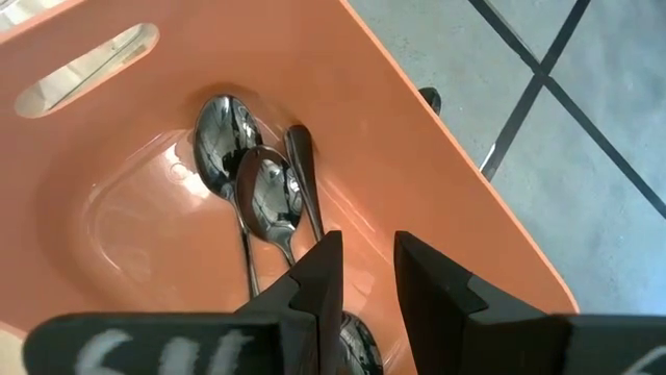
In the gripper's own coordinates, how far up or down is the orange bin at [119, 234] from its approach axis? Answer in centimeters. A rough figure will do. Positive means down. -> 4
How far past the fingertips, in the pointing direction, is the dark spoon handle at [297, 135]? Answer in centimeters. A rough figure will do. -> 13
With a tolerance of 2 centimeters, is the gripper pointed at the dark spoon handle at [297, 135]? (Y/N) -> N.
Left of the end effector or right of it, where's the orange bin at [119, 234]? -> left
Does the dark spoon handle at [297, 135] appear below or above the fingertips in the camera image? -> Above.
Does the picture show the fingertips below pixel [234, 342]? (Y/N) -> N.
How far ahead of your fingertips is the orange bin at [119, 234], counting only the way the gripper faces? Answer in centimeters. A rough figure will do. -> 8
